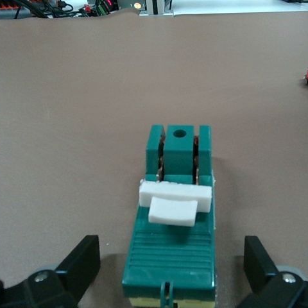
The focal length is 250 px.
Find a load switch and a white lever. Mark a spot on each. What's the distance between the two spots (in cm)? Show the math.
Load switch: at (173, 222), depth: about 11.9 cm
White lever: at (173, 203), depth: about 12.7 cm
Gap in the image plane: about 0.8 cm
Depth gap = 12.7 - 11.9 = 0.8 cm
Straight-line distance = sqrt(gap in the image plane^2 + depth gap^2) = sqrt(0.8^2 + 0.8^2) = 1.1 cm
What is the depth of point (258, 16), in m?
0.570
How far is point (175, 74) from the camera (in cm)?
34.7
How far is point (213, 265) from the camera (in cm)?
11.8
